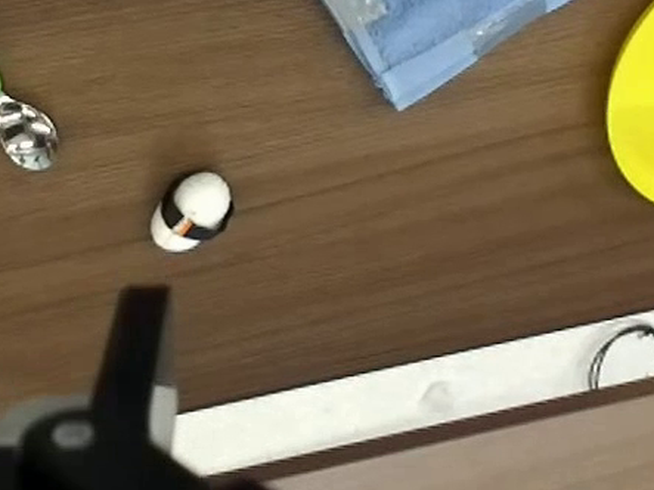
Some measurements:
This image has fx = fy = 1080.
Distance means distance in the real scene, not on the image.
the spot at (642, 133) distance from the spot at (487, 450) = 21.8 cm
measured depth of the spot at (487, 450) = 64.4 cm
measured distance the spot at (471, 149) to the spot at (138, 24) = 22.3 cm
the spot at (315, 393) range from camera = 158.1 cm
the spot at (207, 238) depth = 65.8 cm
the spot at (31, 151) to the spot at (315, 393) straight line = 103.3 cm
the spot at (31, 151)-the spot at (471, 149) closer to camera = The spot at (31, 151)
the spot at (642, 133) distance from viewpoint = 68.0 cm
